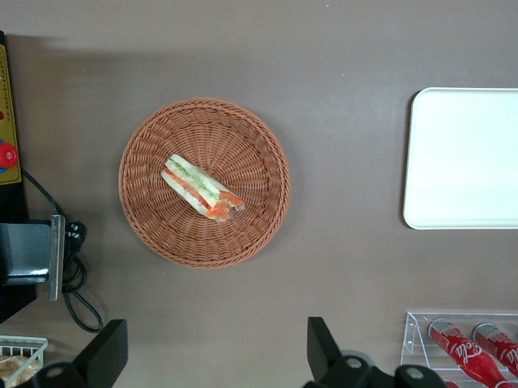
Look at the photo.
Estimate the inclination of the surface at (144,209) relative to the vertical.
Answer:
about 35°
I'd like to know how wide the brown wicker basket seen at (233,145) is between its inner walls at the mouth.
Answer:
about 11 inches
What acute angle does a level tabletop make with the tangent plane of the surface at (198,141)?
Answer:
about 1°
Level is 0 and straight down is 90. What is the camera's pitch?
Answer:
about 81°
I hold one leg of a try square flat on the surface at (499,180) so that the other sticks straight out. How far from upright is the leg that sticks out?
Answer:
about 0°
